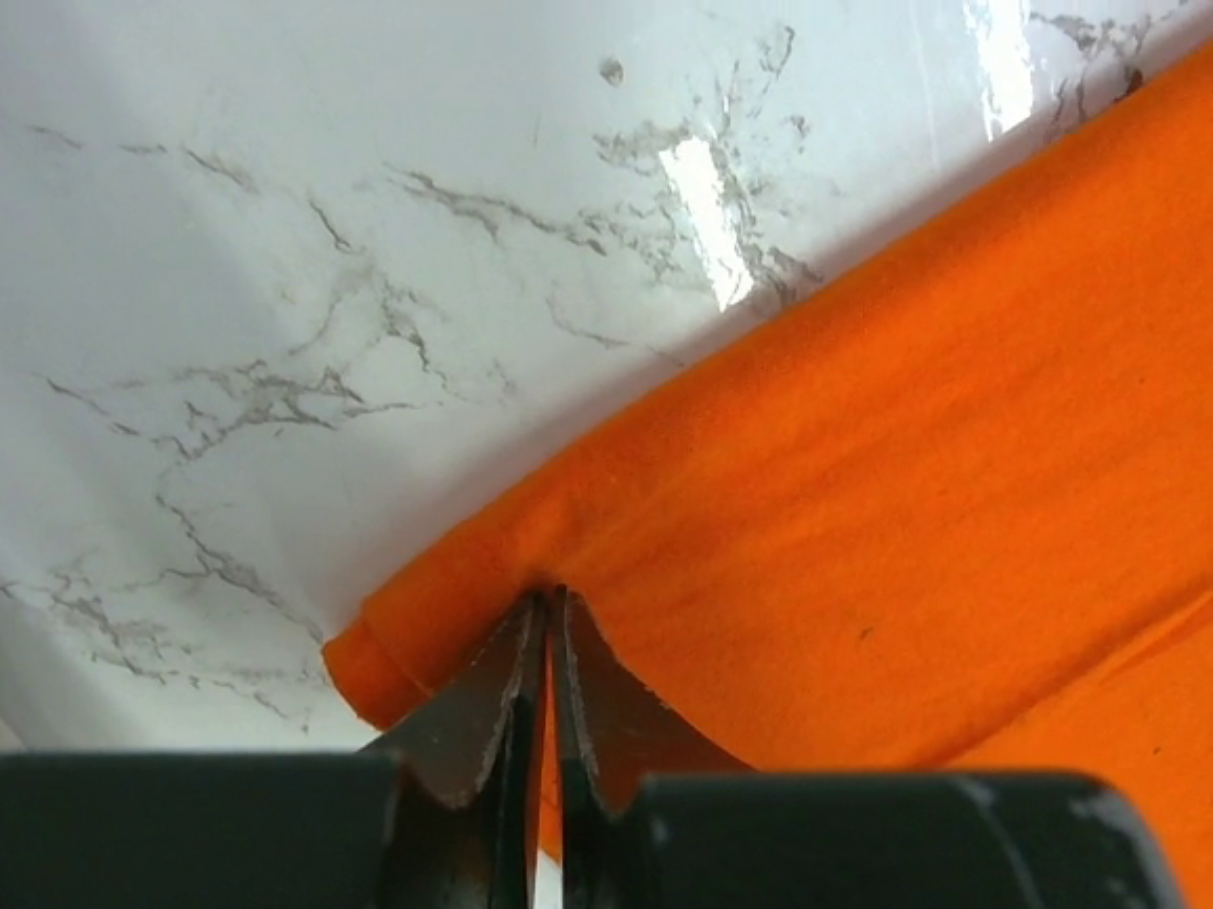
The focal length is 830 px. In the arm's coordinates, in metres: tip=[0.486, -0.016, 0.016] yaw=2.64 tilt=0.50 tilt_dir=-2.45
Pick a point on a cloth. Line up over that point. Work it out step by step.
Cloth: at (903, 534)
Going straight down, the gripper lands at: (540, 597)
Gap right in the image ≈ 0.068 m
Gap up in the image ≈ 0.010 m
Image right, in the arm's axes = (cos(yaw), sin(yaw)) = (cos(2.64), sin(2.64)) = (-0.877, 0.481)
Image up, in the arm's axes = (-sin(yaw), cos(yaw)) = (-0.481, -0.877)
Move = gap right · image right + gap up · image up = 0.068 · (-0.877, 0.481) + 0.010 · (-0.481, -0.877) = (-0.064, 0.024) m
New position = tip + move = (0.486, -0.016) + (-0.064, 0.024) = (0.422, 0.008) m
Length of the move = √((-0.064)² + 0.024²) = 0.068 m
Lined up before the move (within 0.02 m)? 0.068 ≥ 0.02, so no
